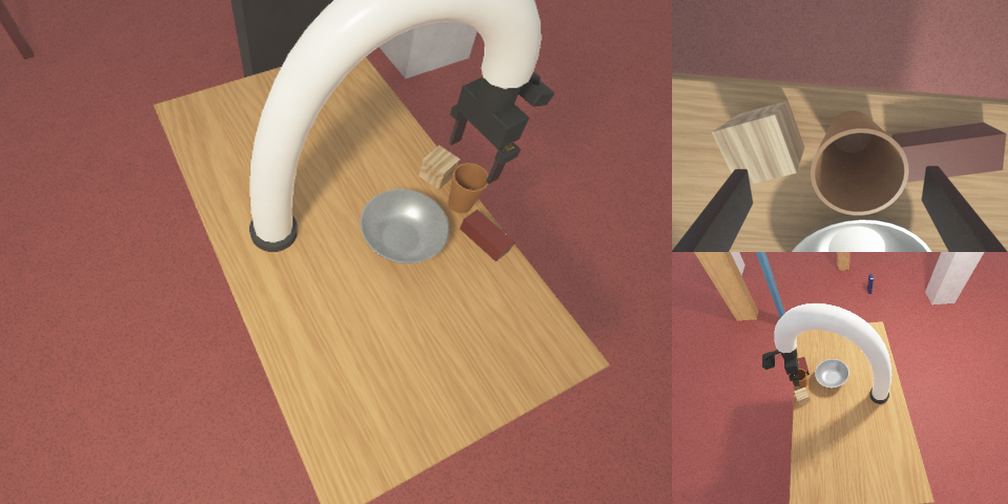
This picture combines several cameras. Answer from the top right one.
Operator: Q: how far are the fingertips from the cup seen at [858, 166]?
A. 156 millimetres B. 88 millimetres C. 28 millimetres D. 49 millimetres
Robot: B
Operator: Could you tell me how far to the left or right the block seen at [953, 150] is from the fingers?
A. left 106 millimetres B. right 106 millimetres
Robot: B
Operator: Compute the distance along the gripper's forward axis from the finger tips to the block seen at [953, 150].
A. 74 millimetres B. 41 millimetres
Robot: A
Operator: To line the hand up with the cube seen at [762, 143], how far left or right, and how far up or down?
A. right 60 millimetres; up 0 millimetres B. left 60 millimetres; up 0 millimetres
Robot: B
